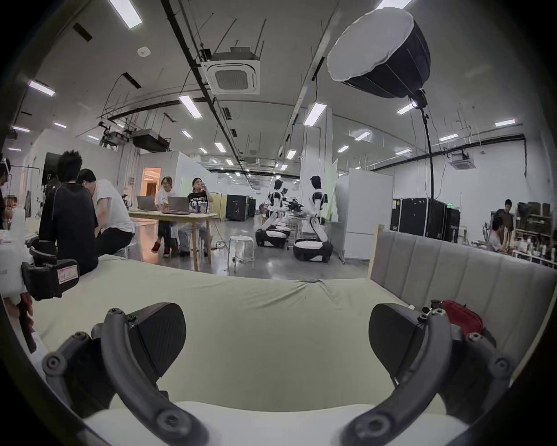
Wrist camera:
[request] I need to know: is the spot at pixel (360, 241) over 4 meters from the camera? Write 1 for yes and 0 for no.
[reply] 0
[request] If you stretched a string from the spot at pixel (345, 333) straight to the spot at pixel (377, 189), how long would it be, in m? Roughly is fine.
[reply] 3.0
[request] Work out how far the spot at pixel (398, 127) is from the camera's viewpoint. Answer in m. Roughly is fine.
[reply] 5.0
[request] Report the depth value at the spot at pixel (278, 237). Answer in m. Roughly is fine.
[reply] 3.6
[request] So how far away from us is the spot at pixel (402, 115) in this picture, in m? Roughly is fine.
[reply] 4.2
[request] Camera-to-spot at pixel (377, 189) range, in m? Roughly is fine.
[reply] 2.7
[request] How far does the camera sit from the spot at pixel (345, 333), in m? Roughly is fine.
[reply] 0.5
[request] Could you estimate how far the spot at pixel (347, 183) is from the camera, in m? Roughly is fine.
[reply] 2.9
